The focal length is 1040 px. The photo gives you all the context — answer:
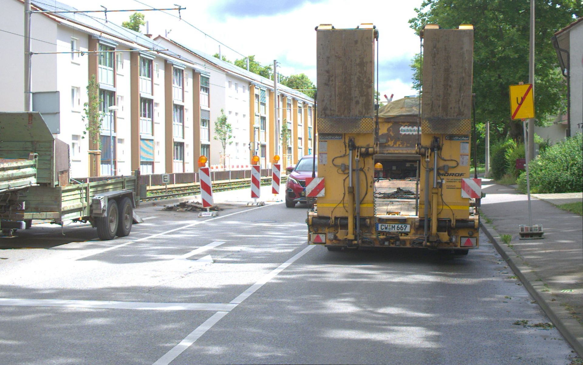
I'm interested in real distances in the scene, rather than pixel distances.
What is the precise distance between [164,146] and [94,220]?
52355 mm

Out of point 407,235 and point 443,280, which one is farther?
point 407,235

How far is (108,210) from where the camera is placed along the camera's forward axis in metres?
18.7

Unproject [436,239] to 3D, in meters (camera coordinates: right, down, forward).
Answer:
(2.08, 0.85, 14.77)

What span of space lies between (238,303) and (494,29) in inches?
1728

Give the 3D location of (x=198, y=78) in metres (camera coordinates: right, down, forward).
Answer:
(-6.88, -7.51, 78.55)

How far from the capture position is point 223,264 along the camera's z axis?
15.4 metres

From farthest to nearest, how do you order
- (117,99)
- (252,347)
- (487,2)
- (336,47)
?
(117,99) → (487,2) → (336,47) → (252,347)

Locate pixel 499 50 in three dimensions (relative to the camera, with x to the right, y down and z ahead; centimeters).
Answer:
(1066, -648, 5275)

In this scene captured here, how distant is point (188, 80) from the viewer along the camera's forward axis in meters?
75.0

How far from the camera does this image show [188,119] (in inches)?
2932

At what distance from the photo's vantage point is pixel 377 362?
814 centimetres

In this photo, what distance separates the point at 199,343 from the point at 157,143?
59.3 meters

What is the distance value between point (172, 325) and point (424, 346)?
2.43 meters

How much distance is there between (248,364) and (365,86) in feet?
23.9

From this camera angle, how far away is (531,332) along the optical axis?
9.47m

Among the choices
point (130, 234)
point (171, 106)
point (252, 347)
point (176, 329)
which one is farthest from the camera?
point (171, 106)

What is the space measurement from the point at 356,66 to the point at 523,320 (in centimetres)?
546

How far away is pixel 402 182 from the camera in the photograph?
22.9 metres

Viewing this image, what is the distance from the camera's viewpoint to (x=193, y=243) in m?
18.7

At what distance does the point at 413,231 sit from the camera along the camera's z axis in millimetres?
15001

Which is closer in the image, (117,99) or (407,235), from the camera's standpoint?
(407,235)

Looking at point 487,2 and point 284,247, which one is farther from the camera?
point 487,2
